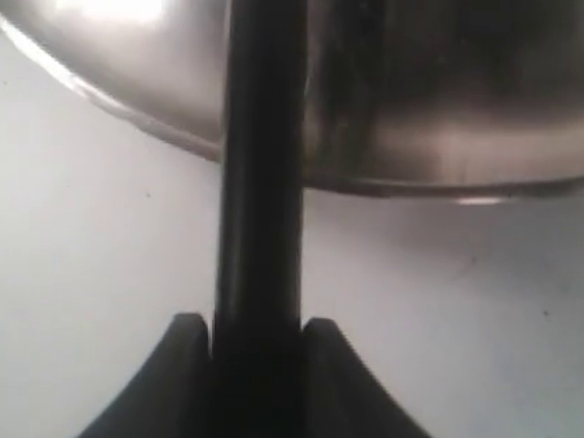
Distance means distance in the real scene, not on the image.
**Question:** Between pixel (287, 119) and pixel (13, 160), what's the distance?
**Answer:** Approx. 8.6 cm

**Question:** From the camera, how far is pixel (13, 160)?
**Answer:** Approx. 16.1 cm

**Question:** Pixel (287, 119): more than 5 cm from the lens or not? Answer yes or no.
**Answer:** Yes

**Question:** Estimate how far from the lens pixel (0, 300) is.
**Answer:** Approx. 17.8 cm

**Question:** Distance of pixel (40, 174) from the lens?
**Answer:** Approx. 16.0 cm

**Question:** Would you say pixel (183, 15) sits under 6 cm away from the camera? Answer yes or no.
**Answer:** No

